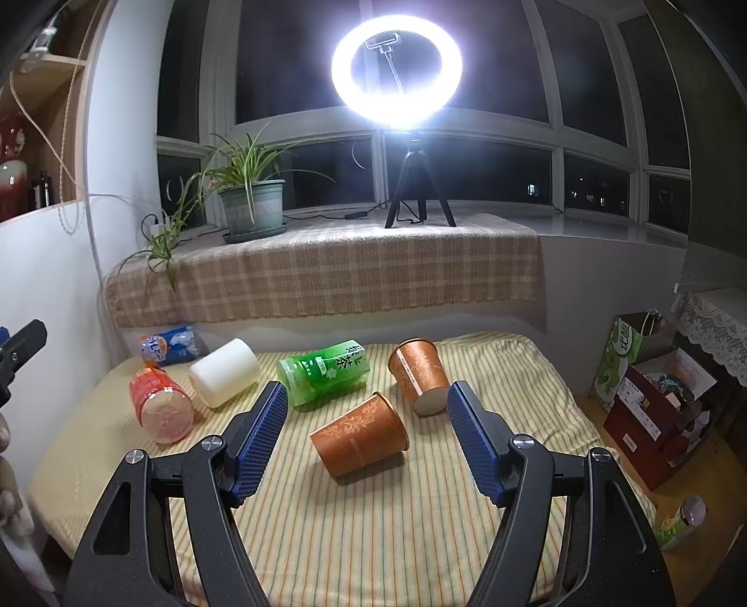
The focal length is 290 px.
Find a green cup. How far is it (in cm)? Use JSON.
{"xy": [307, 376], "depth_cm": 34.9}
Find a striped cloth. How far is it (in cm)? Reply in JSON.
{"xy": [405, 532], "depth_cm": 19.6}
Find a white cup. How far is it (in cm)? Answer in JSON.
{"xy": [227, 371], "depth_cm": 35.7}
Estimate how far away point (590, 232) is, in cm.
51.0
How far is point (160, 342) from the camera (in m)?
0.444
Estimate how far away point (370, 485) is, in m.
0.249
